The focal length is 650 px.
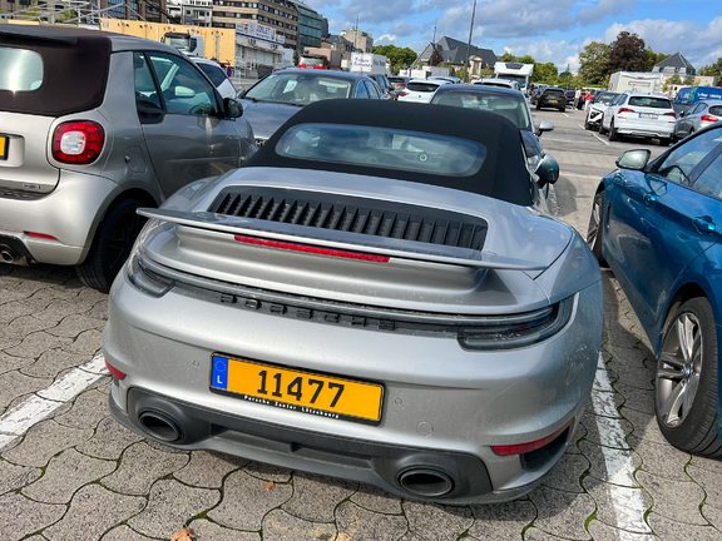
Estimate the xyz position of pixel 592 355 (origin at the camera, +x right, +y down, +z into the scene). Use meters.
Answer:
(0.78, 0.29, 2.20)

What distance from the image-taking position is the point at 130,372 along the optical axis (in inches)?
83.7

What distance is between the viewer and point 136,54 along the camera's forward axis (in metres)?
4.34

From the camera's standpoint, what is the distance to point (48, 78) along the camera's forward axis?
3745mm

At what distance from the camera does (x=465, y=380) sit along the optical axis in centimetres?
184

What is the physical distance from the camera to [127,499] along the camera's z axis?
7.53 ft

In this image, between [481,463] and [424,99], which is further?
[424,99]

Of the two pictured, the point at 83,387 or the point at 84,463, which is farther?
the point at 83,387

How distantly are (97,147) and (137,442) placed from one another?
192cm

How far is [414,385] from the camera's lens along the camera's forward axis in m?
1.85

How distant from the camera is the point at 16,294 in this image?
409 centimetres

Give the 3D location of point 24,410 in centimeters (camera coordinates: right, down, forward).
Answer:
(-146, 61, 283)

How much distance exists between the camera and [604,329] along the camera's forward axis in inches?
171

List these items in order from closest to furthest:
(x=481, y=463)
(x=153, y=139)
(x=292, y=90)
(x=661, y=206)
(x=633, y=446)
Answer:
1. (x=481, y=463)
2. (x=633, y=446)
3. (x=661, y=206)
4. (x=153, y=139)
5. (x=292, y=90)

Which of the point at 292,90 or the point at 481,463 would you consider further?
the point at 292,90

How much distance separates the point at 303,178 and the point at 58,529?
4.81ft

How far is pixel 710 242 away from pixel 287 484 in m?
2.10

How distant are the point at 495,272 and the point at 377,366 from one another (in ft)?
1.66

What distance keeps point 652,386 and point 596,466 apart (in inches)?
42.2

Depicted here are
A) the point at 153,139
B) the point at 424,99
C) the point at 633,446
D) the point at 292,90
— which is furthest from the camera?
the point at 424,99

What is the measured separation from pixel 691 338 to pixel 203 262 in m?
2.17

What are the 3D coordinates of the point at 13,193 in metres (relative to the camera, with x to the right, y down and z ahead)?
(-1.97, -0.44, 3.69)

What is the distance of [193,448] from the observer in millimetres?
2137
